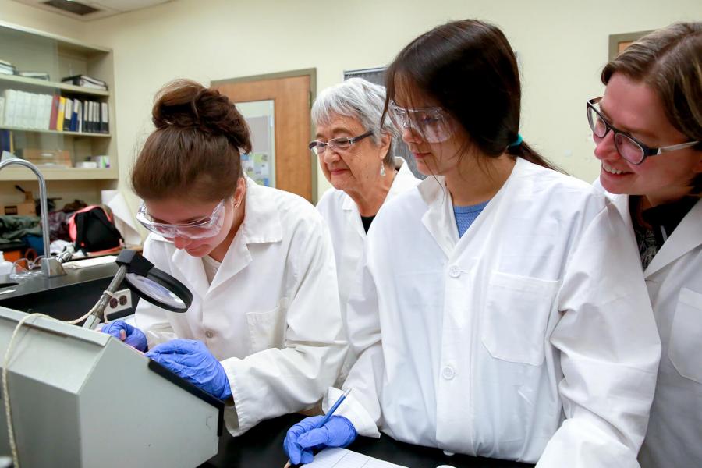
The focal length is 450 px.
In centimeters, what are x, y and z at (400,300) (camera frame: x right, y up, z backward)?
(12, -16, -105)

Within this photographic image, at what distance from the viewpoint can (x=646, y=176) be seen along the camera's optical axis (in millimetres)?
797

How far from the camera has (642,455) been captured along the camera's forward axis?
0.92m

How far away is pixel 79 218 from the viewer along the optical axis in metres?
3.64

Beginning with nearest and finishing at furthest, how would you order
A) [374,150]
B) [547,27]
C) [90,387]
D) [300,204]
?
1. [90,387]
2. [300,204]
3. [374,150]
4. [547,27]

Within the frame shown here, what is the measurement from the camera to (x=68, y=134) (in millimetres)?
4500

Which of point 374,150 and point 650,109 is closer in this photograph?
point 650,109

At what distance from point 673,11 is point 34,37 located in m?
5.00

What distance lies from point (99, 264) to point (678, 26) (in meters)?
2.08

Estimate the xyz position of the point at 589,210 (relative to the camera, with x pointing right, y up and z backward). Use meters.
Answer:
(0.48, 0.05, -0.91)

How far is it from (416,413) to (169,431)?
1.63ft

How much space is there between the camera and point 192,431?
0.82m

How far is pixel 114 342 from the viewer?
692 millimetres

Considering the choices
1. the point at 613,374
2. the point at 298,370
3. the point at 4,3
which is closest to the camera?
the point at 613,374

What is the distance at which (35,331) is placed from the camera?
754 millimetres

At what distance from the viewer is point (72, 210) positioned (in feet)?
14.6

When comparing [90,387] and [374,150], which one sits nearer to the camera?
[90,387]

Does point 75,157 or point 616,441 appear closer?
point 616,441

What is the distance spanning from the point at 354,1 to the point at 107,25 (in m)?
2.89

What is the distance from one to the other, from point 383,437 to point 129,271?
24.8 inches

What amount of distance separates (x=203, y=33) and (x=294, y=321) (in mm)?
3827

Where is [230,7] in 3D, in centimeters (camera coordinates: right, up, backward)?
(-106, 199, -397)

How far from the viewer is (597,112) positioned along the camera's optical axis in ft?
2.77
